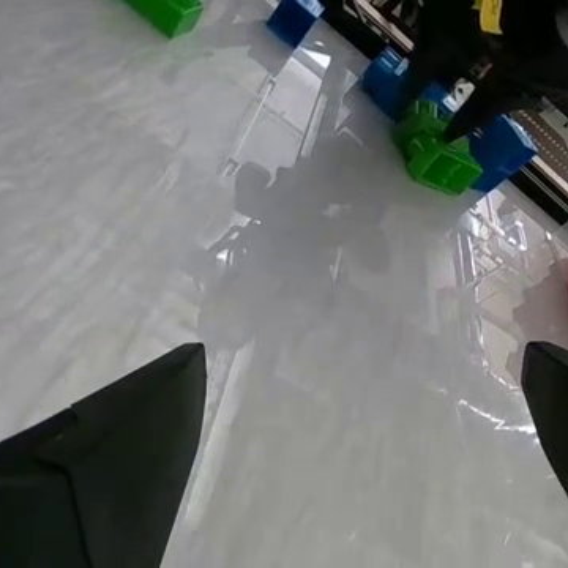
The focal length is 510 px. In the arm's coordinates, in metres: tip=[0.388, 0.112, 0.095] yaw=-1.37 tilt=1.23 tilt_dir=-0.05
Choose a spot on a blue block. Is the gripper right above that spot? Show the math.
Blue block: pixel (283, 26)
Going straight down, the gripper lands at: (171, 518)
Error right in the image ~ 0.000 m
Error up in the image ~ 0.394 m
Image right, in the arm's axes = (cos(yaw), sin(yaw)) = (cos(-1.37), sin(-1.37)) = (0.199, -0.980)
Image up, in the arm's axes = (-sin(yaw), cos(yaw)) = (0.980, 0.199)
Move = error right * image right + error up * image up = 0.000 * (0.199, -0.980) + 0.394 * (0.980, 0.199) = (0.386, 0.078) m
Target = tip + move = (0.388, 0.112) + (0.386, 0.078) = (0.774, 0.190) m
Distance to move = sqrt(0.386**2 + 0.078**2) = 0.394 m
Lined up (within 0.02 m)? 0.394 >= 0.02, so no
